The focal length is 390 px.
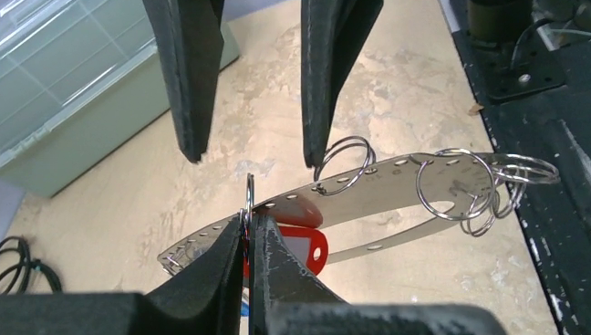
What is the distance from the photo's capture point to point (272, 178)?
47.6 centimetres

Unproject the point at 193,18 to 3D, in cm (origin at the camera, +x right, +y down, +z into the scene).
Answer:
(-3.2, -4.7, 12.1)

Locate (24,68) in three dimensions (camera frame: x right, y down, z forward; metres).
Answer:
(-0.347, -0.126, 0.475)

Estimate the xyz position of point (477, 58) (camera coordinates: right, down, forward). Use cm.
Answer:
(20.7, -12.4, 45.4)

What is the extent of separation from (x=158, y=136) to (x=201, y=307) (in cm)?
57.3

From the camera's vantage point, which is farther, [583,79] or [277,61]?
[277,61]

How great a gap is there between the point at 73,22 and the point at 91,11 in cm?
2.7

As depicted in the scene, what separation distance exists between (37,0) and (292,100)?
38.4 cm

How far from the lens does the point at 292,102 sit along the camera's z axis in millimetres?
535

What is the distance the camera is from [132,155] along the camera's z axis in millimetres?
597

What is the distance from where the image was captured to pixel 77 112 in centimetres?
52.3

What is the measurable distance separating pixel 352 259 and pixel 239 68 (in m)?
0.373

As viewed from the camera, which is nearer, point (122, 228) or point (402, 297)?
point (402, 297)

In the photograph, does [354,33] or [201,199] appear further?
[201,199]

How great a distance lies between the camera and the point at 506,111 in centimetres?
41.0

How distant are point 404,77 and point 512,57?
11.7 centimetres

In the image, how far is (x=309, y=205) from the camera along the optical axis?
0.479 feet

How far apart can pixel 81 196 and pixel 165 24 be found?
564 millimetres

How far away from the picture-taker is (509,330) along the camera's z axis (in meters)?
0.311

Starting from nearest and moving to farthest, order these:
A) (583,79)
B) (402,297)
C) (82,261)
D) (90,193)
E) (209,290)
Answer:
(209,290) → (402,297) → (583,79) → (82,261) → (90,193)

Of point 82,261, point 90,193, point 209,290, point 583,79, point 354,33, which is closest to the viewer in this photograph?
point 209,290

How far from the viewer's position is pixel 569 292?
309 mm

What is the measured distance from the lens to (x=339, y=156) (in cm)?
45.3
